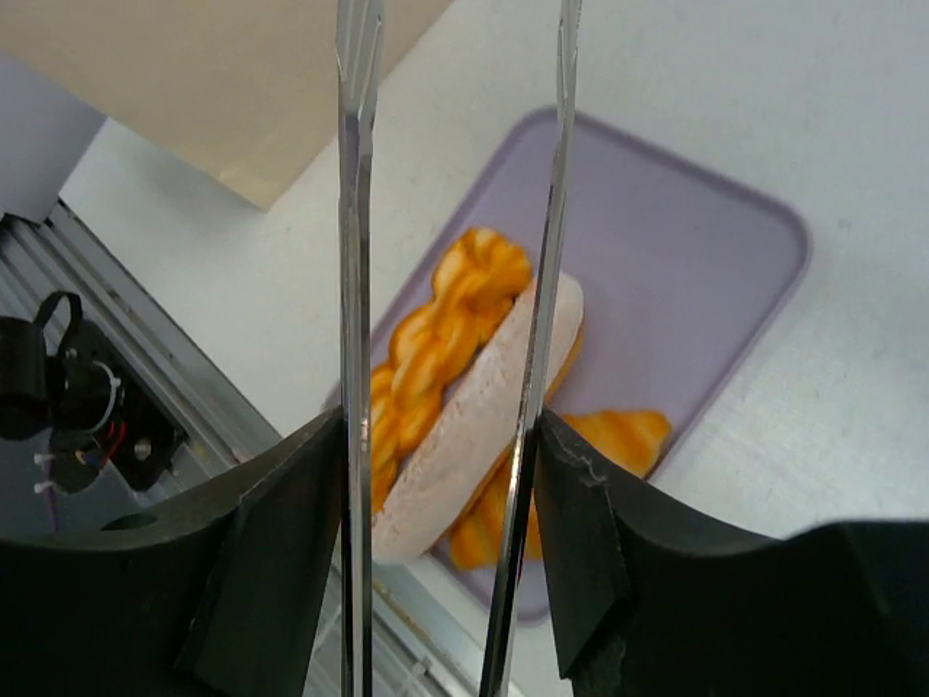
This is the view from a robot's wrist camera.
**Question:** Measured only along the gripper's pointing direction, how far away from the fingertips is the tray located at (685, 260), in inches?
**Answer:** 7.6 in

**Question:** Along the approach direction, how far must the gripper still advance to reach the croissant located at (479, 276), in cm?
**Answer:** 20.5 cm

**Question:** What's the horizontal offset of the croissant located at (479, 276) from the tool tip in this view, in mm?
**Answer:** 15 mm right

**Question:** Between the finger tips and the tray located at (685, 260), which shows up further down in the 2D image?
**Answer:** the finger tips

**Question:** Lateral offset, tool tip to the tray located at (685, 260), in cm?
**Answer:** 14.5 cm right

